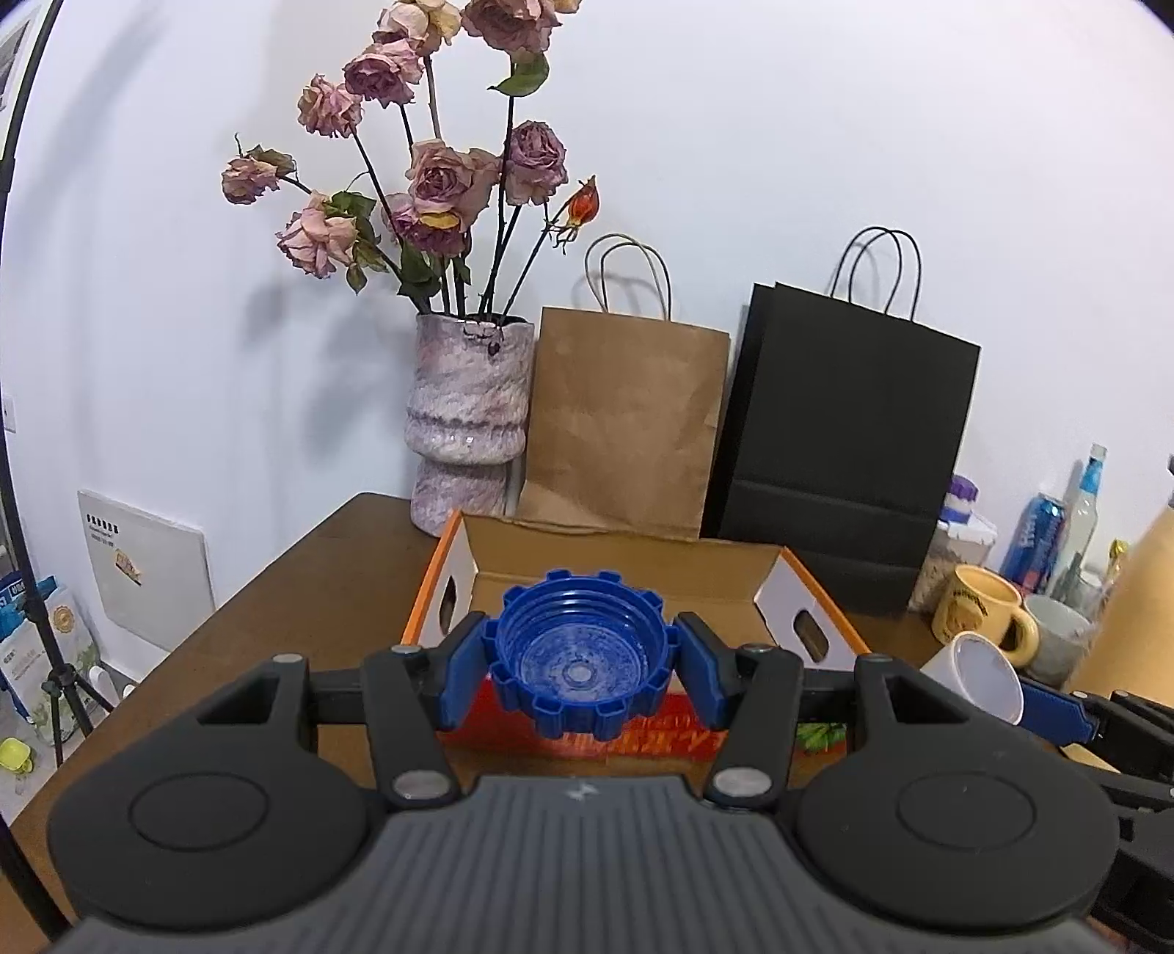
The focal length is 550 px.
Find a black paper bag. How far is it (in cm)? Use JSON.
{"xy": [850, 402], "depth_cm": 50.4}
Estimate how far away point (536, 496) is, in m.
0.624
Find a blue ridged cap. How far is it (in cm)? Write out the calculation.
Position in the image: (580, 654)
Endpoints: (485, 649), (675, 660)
Size in the image = √((675 − 485)² + (660 − 649)²) = 190 px
True size ≈ 4.9 cm
Depth = focal length × true size ÷ size in the image = 550 × 4.9 ÷ 190 = 14.2 cm
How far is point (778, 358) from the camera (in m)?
0.501
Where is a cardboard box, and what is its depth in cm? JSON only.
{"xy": [752, 591], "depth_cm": 55.0}
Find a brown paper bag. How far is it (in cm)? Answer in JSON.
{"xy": [625, 402], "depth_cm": 57.7}
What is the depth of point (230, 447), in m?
0.719
